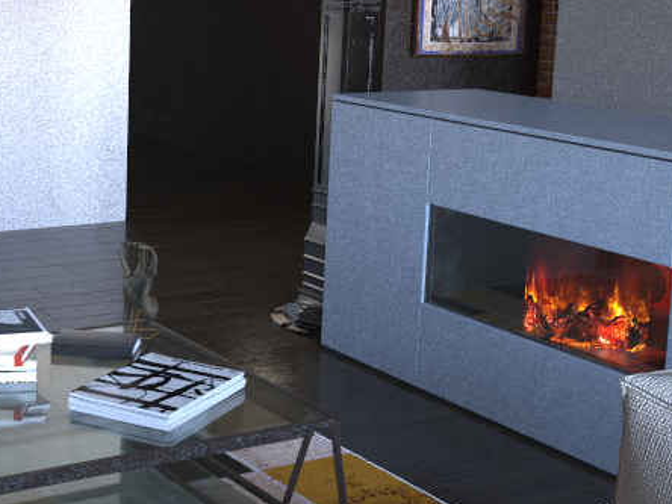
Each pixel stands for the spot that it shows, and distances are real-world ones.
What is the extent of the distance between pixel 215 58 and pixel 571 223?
5205mm

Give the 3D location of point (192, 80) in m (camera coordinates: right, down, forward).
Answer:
(-0.93, -1.11, 8.65)

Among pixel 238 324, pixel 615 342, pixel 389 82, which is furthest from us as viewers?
pixel 389 82

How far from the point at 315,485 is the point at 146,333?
0.59 m

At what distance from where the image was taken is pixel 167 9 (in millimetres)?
8845

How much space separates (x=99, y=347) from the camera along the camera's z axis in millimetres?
2856

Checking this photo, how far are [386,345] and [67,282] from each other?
1529 mm

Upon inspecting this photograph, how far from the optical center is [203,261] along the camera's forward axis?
5.60 m

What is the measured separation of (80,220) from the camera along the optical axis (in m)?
6.20

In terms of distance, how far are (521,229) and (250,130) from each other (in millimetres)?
4636

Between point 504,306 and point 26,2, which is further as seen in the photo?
point 26,2

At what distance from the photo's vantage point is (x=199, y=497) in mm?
2702

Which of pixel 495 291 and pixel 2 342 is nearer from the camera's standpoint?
pixel 2 342

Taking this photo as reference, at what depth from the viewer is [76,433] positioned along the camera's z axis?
241cm

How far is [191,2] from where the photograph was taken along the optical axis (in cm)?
859

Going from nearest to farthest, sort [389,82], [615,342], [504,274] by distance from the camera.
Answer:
[615,342] < [504,274] < [389,82]

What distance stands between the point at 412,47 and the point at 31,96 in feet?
7.16

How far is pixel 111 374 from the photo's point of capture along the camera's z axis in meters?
2.64

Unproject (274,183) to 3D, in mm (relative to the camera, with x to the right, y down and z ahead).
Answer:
(-346, -384, 7568)

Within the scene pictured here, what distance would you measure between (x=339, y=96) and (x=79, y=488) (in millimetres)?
1902

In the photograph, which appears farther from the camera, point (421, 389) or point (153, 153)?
point (153, 153)

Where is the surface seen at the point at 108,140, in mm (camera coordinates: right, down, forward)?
(-1064, -523, 6200)

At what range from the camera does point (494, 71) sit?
7.55 metres
